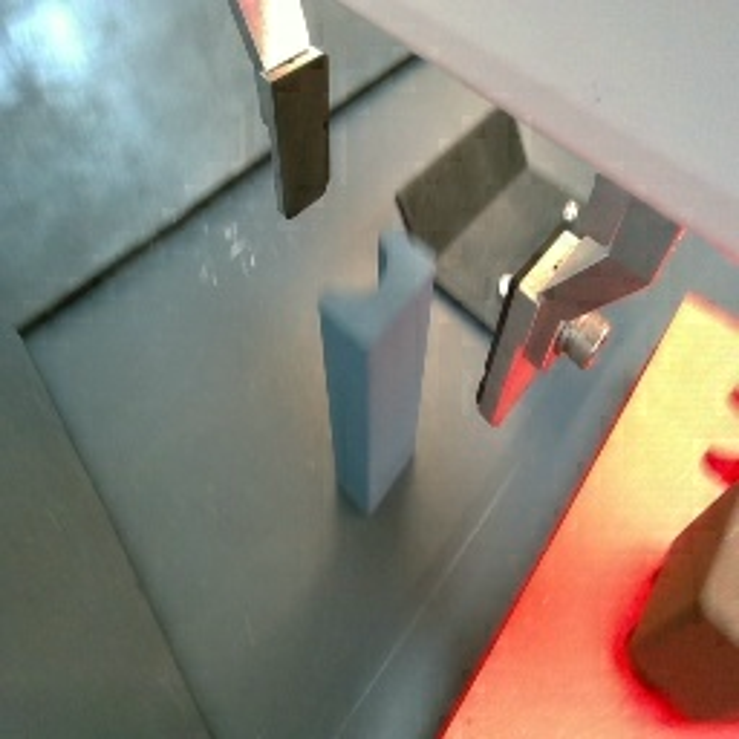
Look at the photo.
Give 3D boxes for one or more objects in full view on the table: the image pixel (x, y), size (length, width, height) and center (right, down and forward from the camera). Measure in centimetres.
- blue rectangular block: [373, 344], [4.0, 2.3, 10.0], [0.4, 1.0, 19.3] cm

